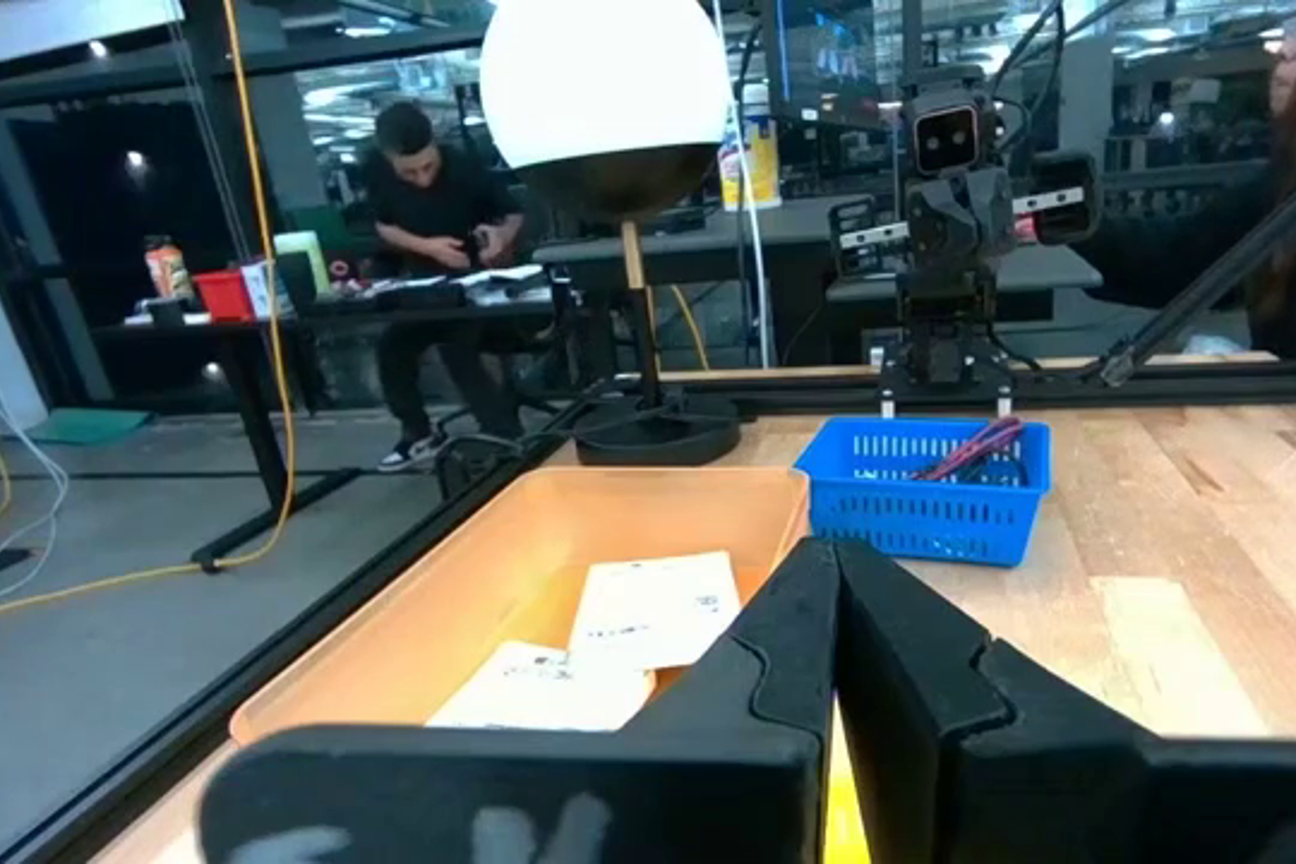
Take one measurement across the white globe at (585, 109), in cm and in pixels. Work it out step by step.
Physical span ≈ 18.8 cm
Edges: (483, 109), (726, 109)
Span in pixels = 726 - 483 = 243 px
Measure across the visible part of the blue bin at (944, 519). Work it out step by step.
Physical span ≈ 13.3 cm
Edges: (811, 484), (1041, 495)
Span in pixels = √((1041 - 811)² + (495 - 484)²) = 230 px
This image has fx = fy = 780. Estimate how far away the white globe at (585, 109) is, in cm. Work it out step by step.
Depth = focal length × physical span / span in pixels = 780 × 18.8 / 243 = 60.3 cm
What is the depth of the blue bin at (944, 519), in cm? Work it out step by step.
Depth = focal length × physical span / span in pixels = 780 × 13.3 / 230 = 45.1 cm
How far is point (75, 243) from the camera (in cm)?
402.8
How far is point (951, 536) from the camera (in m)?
0.47
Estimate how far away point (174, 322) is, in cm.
234.6
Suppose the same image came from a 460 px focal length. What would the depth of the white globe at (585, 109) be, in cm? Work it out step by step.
Depth = focal length × physical span / span in pixels = 460 × 18.8 / 243 = 35.6 cm
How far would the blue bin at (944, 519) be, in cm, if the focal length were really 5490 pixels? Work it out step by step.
Depth = focal length × physical span / span in pixels = 5490 × 13.3 / 230 = 317.5 cm
